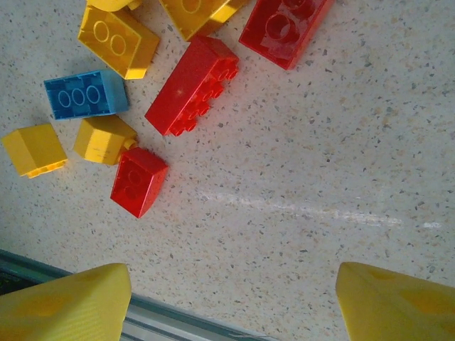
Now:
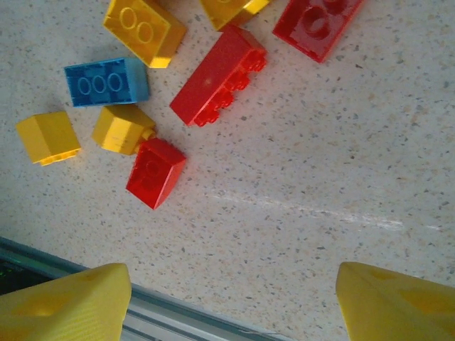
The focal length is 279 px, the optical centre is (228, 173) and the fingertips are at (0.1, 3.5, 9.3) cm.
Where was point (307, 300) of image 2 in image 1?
[293, 302]
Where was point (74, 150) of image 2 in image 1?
[60, 161]
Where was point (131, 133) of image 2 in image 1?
[112, 143]
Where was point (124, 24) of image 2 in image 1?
[97, 37]
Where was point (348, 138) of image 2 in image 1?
[323, 141]
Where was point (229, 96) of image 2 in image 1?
[203, 104]
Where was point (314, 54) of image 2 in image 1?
[282, 60]
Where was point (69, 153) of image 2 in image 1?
[55, 164]
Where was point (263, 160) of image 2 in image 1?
[242, 166]
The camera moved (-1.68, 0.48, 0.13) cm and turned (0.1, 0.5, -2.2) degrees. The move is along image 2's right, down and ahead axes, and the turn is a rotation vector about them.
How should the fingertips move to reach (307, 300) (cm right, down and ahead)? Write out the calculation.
In image 1: (293, 302)
Lens distortion: small
Corrected for the turn = (293, 302) rotated by (-0.1, -0.5, 2.2) degrees = (285, 305)
Parallax in x = 285 - 307 = -22 px
Pixels from centre = 285 - 228 = 57 px
Depth = (focal length * move right - pixels from centre * move ahead) / parallax = (279 * (-1.68) - 57 * 0.13) / (-22) = (-468.72 - 7.41) / (-22) = -476.13 / (-22) = 21.6 cm
Right of the camera = (x - centre x) * depth / focal length = (307 - 228) * 21.6 / 279 = 6.1 cm
Down from the camera = (y - centre y) * depth / focal length = (300 - 173) * 21.6 / 279 = 9.8 cm
From the fingertips = (right, down, depth) - fingertips = (6.1, 9.8, 21.6) - (0.1, 3.5, 9.3) = (6.0, 6.3, 12.3) cm
Between the fingers? no
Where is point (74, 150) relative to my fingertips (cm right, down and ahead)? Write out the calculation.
In image 1: (60, 161)
Lens distortion: small
Corrected for the turn = (60, 161) rotated by (-0.1, -0.5, 2.2) degrees = (57, 155)
Parallax in x = 57 - 74 = -17 px
Pixels from centre = 57 - 228 = -171 px
Depth = (focal length * move right - pixels from centre * move ahead) / parallax = (279 * (-1.68) - (-171) * 0.13) / (-17) = (-468.72 - (-22.23)) / (-17) = -446.49 / (-17) = 26.3 cm
Right of the camera: about -14.7 cm
Down from the camera: about -2.2 cm
From the fingertips = (right, down, depth) - fingertips = (-14.7, -2.2, 26.3) - (0.1, 3.5, 9.3) = (-14.8, -5.7, 17.0) cm
Between the fingers? no
